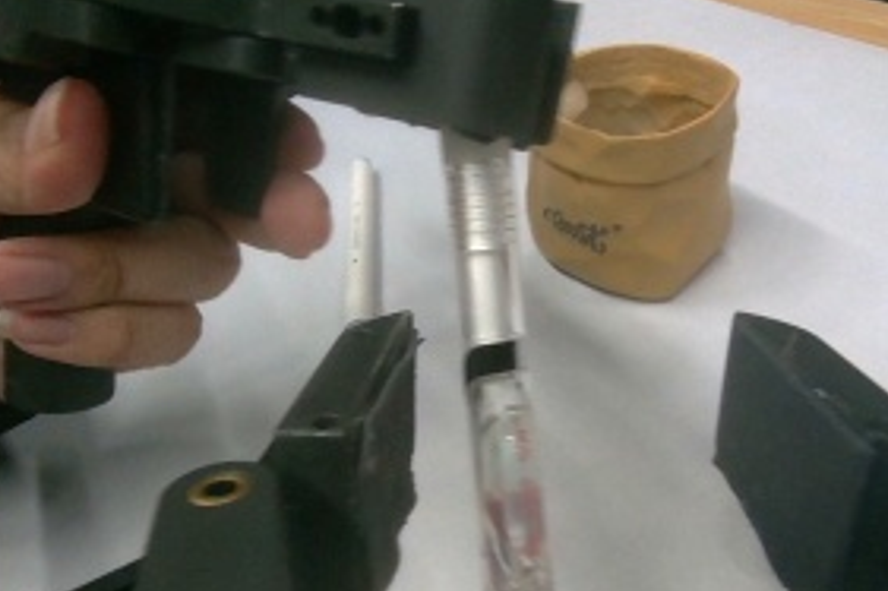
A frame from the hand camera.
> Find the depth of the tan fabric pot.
0.235 m
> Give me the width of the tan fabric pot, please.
0.073 m
